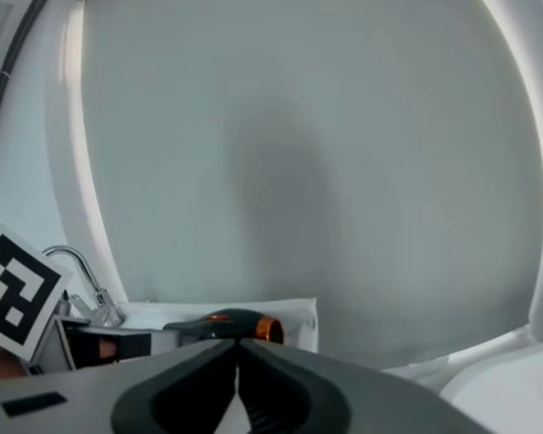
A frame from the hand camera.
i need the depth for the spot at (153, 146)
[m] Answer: 0.494
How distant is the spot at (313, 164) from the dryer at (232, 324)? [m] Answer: 0.354
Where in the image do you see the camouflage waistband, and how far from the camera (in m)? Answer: Not in this picture.
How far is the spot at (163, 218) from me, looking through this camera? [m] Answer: 0.523
